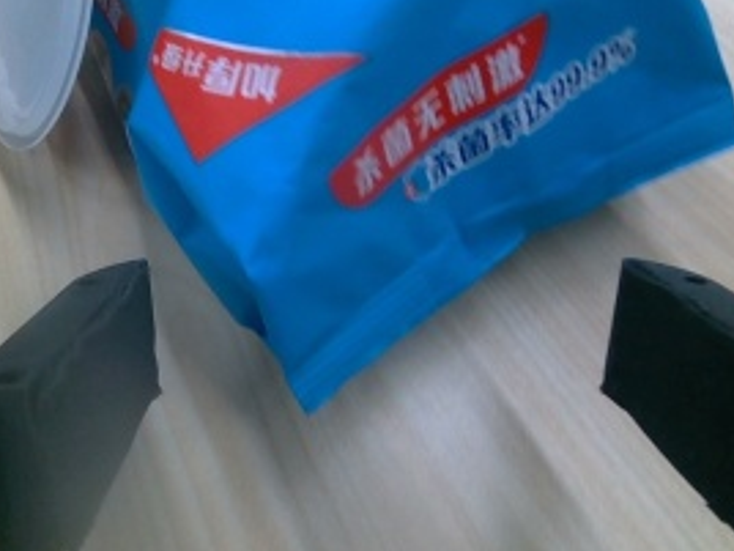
Q1. Depth of the spot at (x=642, y=319) from the viewer?
A1. 90 mm

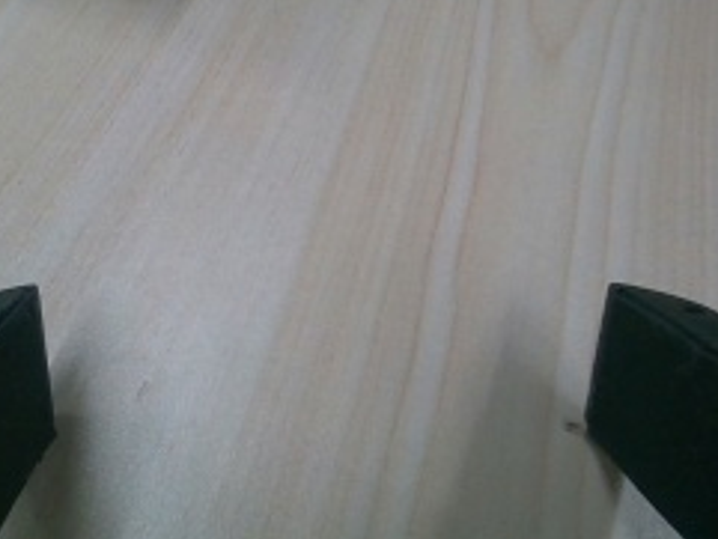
Q2. Depth of the spot at (x=141, y=412) from the viewer?
A2. 97 mm

